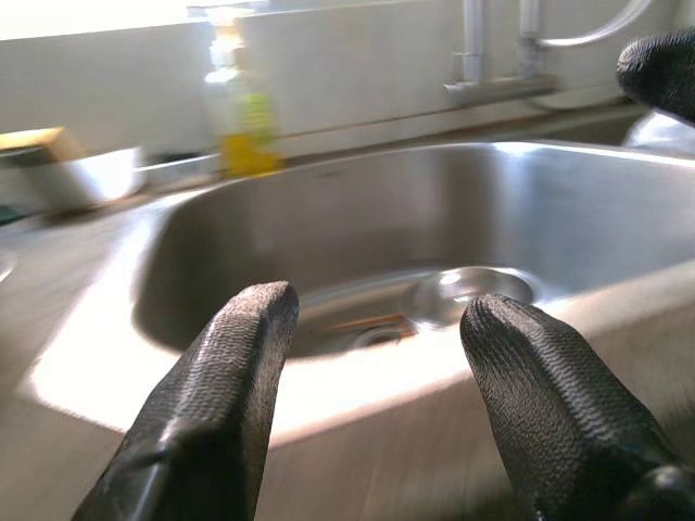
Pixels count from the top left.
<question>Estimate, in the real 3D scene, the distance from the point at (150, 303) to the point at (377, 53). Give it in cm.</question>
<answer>About 48.1 cm.</answer>
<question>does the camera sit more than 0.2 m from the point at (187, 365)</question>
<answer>no</answer>
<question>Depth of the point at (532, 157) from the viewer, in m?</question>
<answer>Estimated at 0.515 m.</answer>
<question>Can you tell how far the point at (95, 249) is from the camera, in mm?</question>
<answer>Around 338 mm.</answer>
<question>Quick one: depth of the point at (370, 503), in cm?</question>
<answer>10.6 cm.</answer>
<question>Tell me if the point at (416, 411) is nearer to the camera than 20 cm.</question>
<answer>yes</answer>
